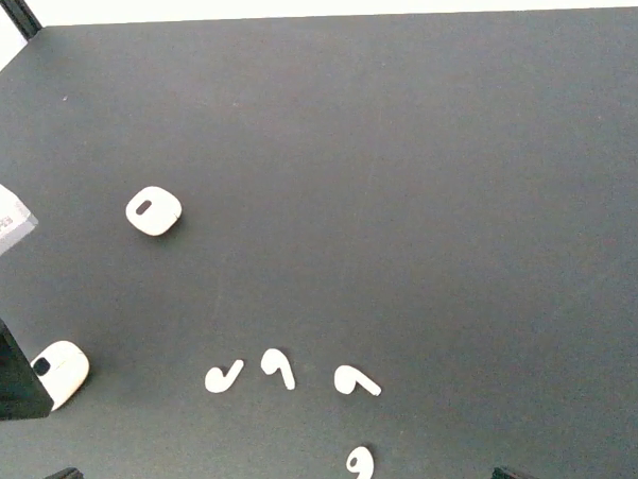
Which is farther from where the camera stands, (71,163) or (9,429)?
(71,163)

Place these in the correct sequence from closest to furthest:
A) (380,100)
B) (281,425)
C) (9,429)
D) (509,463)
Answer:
(509,463), (281,425), (9,429), (380,100)

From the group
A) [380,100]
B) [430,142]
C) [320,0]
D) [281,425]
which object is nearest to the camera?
[281,425]

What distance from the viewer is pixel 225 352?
35.3cm

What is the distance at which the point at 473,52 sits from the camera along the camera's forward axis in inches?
19.87

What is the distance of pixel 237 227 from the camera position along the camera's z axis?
1.384 feet

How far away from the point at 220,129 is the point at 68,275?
223 millimetres

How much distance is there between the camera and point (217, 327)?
366 mm

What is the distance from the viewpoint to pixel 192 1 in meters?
0.649

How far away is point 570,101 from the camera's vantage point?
44.3cm

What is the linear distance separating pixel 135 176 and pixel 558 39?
46.8 centimetres

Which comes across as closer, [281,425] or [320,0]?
[281,425]

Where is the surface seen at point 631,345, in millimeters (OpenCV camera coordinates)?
(199, 68, 313)

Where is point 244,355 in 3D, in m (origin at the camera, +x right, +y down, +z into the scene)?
(-0.057, 0.089, 0.349)

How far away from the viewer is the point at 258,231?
16.37 inches

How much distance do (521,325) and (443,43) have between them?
13.31 inches

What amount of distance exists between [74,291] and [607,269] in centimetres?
43.9

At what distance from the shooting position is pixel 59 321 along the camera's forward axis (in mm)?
394

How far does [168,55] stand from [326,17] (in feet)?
0.727

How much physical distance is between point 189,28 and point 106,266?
0.404m

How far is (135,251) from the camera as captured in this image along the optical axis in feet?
1.396

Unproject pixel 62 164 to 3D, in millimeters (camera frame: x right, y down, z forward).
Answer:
(-309, -91, 523)

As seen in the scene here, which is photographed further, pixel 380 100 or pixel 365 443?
pixel 380 100
